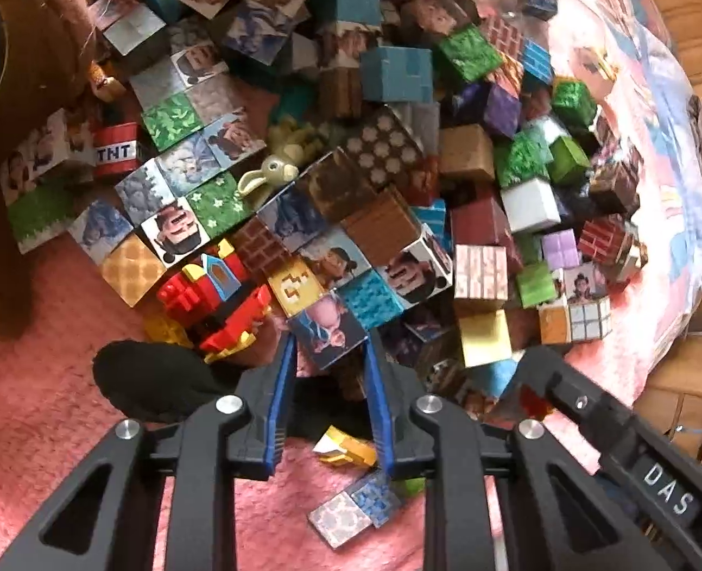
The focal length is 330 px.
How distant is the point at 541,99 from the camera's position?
0.160m

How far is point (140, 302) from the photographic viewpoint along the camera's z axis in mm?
114

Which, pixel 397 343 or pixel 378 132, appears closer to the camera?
pixel 378 132

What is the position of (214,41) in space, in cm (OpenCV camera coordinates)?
(-5.8, -10.4, 10.7)

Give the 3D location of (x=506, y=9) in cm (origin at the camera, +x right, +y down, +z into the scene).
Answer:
(9.4, -15.5, 12.8)

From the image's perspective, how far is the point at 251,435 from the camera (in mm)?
75

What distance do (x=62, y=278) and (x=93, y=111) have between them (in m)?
0.070

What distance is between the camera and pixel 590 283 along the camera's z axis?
14.6 centimetres

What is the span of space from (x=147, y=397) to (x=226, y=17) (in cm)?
15.1

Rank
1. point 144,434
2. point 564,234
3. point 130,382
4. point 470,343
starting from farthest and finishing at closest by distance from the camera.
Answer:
point 564,234
point 470,343
point 130,382
point 144,434

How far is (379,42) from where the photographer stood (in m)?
0.109

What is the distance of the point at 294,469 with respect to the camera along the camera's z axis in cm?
13.2

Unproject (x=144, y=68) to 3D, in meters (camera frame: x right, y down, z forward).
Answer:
(-0.086, -0.090, 0.098)

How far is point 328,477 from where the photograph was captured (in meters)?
0.137

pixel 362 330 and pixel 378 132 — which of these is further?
pixel 362 330

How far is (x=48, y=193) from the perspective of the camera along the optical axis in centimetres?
8.1

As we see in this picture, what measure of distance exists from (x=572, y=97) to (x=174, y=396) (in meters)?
0.244

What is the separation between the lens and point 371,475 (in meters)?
0.135

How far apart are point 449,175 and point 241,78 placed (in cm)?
10.3

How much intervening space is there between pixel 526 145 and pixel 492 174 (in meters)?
0.022

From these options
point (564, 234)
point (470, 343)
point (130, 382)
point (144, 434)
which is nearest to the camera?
point (144, 434)

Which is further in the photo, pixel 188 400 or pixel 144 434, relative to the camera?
pixel 188 400

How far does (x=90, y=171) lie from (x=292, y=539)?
18.2 cm
